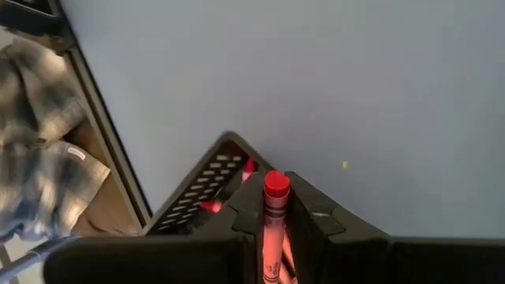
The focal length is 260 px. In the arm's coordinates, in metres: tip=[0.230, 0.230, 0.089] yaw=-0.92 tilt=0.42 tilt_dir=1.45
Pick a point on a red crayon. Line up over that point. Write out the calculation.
Red crayon: pixel (275, 207)
Going straight down, the gripper lands at: (302, 156)
Error right in the picture ≈ 0.003 m
Error up in the picture ≈ -0.004 m
Picture right, in the arm's axes = (cos(yaw), sin(yaw)) = (cos(-0.92), sin(-0.92)) = (0.606, -0.796)
Picture up, in the arm's axes = (-sin(yaw), cos(yaw)) = (0.796, 0.606)
Move = error right · picture right + error up · picture up = 0.003 · (0.606, -0.796) + (-0.004) · (0.796, 0.606) = (-0.001, -0.005) m
Target = tip + move = (0.230, 0.230) + (-0.001, -0.005) = (0.229, 0.225) m
Distance to move = √((-0.001)² + (-0.005)²) = 0.005 m
Lined up already (within 0.02 m)? 0.005 < 0.02, so yes
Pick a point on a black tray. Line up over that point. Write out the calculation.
Black tray: pixel (197, 189)
Going straight down, the gripper lands at: (302, 156)
Error right in the picture ≈ -0.066 m
Error up in the picture ≈ -0.020 m
Picture right, in the arm's axes = (cos(yaw), sin(yaw)) = (cos(-0.92), sin(-0.92)) = (0.606, -0.796)
Picture up, in the arm's axes = (-sin(yaw), cos(yaw)) = (0.796, 0.606)
Move = error right · picture right + error up · picture up = -0.066 · (0.606, -0.796) + (-0.020) · (0.796, 0.606) = (-0.056, 0.040) m
Target = tip + move = (0.230, 0.230) + (-0.056, 0.040) = (0.174, 0.270) m
Distance to move = √((-0.056)² + 0.040²) = 0.069 m
Lined up already (within 0.02 m)? 0.069 ≥ 0.02, so no
